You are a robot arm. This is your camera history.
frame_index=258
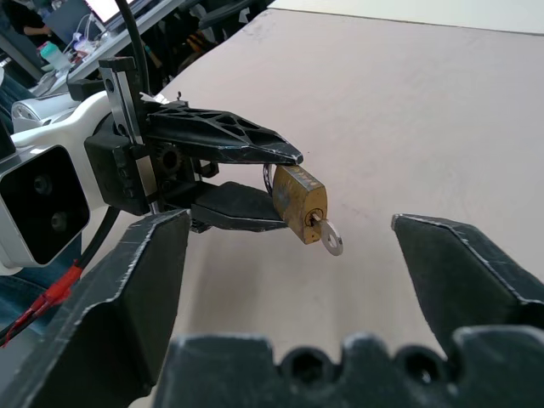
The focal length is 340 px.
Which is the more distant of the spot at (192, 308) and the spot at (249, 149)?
spot at (192, 308)
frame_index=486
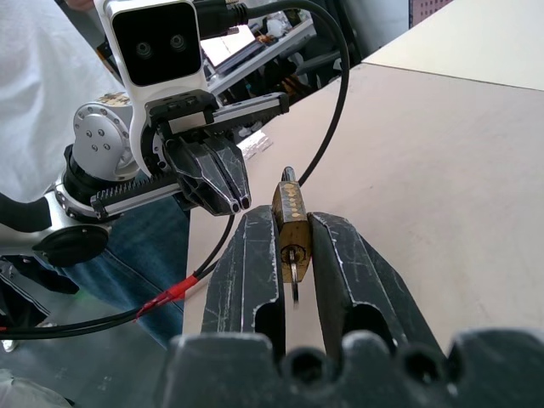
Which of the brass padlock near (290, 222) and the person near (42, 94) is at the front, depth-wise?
brass padlock
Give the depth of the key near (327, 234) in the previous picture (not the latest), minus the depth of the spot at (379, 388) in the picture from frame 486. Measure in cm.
7.9
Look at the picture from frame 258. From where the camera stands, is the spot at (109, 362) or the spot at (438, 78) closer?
spot at (109, 362)
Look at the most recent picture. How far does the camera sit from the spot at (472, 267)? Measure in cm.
20.0
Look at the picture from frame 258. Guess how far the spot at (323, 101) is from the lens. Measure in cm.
28.6
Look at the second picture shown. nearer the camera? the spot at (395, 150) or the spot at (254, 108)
spot at (254, 108)
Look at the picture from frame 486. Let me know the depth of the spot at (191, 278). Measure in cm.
33.6
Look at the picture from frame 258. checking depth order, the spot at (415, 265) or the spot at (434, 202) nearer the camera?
spot at (415, 265)
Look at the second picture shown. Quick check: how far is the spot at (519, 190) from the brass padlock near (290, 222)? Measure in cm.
20.9
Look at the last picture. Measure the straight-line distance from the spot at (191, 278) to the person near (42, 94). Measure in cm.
37.0
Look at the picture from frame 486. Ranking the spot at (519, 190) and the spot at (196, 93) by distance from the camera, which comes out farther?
spot at (519, 190)
